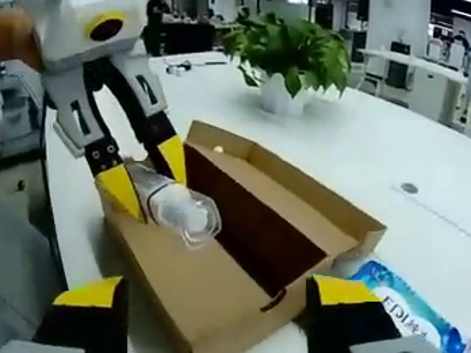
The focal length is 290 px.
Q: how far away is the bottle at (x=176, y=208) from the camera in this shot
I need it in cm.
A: Somewhere near 16.8 centimeters.
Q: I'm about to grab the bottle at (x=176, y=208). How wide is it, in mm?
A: Around 29 millimeters, I'd say.
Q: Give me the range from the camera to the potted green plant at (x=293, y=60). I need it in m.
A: About 0.694 meters from the camera.
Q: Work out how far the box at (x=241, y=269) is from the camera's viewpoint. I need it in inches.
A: I'd estimate 13.1 inches.
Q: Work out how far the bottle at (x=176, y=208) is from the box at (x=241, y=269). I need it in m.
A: About 0.206 meters apart.
